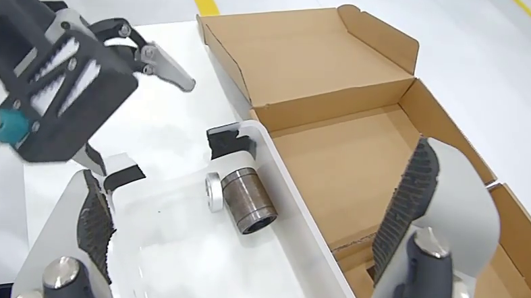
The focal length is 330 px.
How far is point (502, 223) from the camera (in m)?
0.471
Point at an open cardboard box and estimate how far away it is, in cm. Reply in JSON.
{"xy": [362, 147], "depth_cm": 53.1}
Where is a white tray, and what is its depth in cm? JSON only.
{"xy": [314, 260], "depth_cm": 35.7}
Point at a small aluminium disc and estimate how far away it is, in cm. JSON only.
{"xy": [214, 192], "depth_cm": 39.5}
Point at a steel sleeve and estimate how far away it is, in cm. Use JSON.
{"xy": [251, 203], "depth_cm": 39.1}
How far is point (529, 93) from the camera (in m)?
1.771
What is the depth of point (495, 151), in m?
1.492
